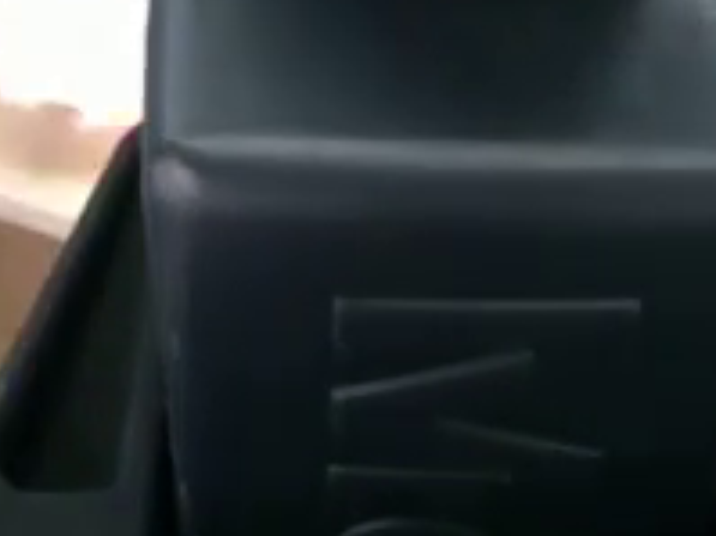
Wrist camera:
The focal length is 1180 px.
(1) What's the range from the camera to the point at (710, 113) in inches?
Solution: 2.4 inches
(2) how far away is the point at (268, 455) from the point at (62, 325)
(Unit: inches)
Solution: 1.1 inches
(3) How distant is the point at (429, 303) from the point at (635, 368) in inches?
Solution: 0.5 inches
